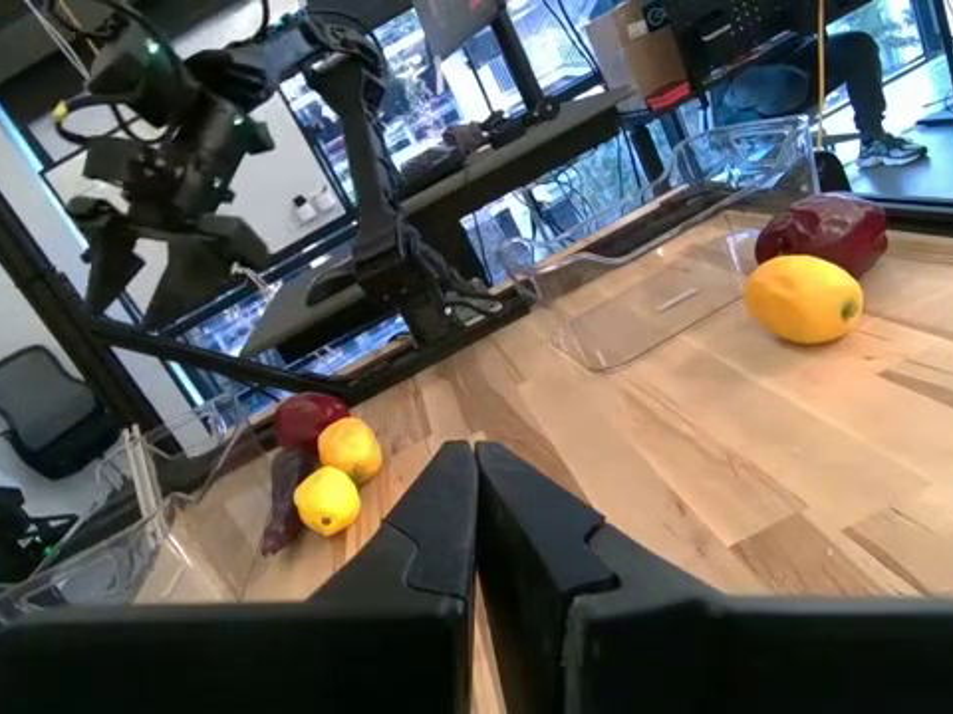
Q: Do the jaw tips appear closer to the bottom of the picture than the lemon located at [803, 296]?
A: Yes.
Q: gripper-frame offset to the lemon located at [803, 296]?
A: You'd move 234 millimetres right, 52 millimetres down and 304 millimetres forward.
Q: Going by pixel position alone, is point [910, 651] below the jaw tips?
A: Yes.
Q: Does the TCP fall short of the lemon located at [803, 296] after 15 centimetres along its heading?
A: yes
